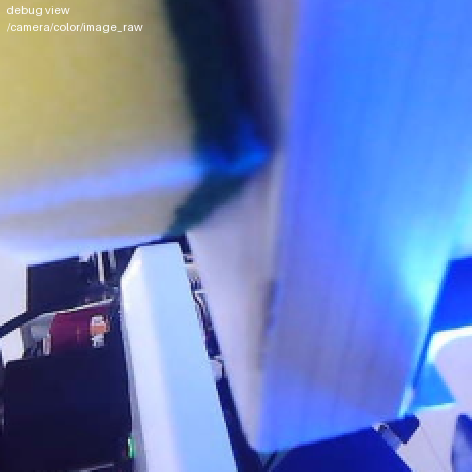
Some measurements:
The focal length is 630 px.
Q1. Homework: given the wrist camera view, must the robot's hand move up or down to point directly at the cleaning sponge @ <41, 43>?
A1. up

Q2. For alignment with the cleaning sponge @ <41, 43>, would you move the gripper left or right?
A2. left

